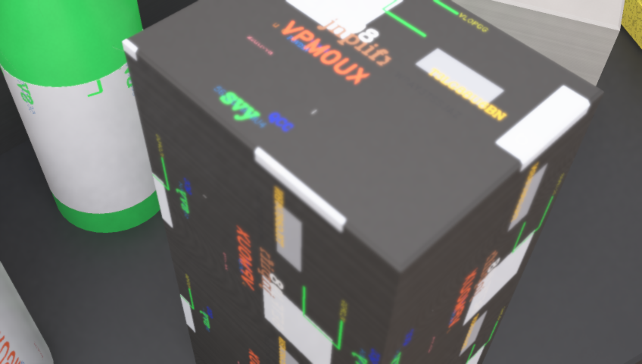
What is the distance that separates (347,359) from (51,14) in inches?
6.36

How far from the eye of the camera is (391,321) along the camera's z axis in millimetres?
149

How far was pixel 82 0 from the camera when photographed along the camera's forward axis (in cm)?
25.8

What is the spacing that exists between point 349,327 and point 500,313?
0.294 feet

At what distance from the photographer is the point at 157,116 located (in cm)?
18.2

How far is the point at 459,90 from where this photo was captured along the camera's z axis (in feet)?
0.537

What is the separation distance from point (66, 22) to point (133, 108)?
0.165 ft

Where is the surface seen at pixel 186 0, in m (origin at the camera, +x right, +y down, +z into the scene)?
(-0.073, -0.098, 0.403)

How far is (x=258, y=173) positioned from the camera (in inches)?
6.15

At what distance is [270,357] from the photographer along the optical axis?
0.222 meters

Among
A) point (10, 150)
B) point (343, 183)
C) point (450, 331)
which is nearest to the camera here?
point (343, 183)

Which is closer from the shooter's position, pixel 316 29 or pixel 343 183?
pixel 343 183

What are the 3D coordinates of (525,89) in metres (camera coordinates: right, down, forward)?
(0.045, -0.021, 0.165)

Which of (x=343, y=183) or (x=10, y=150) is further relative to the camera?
(x=10, y=150)

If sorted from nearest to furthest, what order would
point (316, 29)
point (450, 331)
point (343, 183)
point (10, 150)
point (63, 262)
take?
point (343, 183) < point (316, 29) < point (450, 331) < point (63, 262) < point (10, 150)

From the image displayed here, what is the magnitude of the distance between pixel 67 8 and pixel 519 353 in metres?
0.224

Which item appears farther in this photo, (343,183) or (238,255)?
(238,255)

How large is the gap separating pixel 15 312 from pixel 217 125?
5.42 inches

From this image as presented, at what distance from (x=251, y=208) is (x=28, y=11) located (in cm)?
13.6

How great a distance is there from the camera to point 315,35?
0.174 m

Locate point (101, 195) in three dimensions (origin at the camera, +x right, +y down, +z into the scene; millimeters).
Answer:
(-96, 6, 324)

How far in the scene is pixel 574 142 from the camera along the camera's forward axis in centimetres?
17.3

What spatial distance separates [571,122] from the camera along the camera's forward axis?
16.1cm
